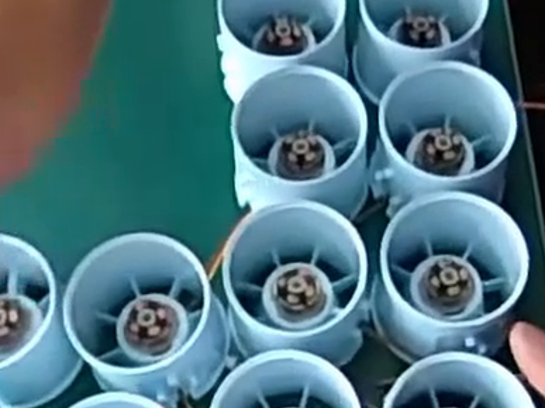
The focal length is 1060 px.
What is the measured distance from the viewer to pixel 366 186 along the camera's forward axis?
0.44 meters

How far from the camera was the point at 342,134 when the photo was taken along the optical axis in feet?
1.44

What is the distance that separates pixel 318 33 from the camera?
1.525 ft

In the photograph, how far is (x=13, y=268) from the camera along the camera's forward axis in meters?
0.42

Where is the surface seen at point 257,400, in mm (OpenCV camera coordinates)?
(-6, 74, 403)

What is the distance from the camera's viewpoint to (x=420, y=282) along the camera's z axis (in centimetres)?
40.5

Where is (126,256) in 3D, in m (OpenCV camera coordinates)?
(-0.053, 0.019, 0.389)

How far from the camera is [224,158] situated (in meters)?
0.51

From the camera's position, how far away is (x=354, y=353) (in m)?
0.41

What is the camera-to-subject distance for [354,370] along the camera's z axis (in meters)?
0.41

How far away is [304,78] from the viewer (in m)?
0.42

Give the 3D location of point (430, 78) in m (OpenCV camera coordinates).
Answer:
(0.062, -0.050, 0.417)
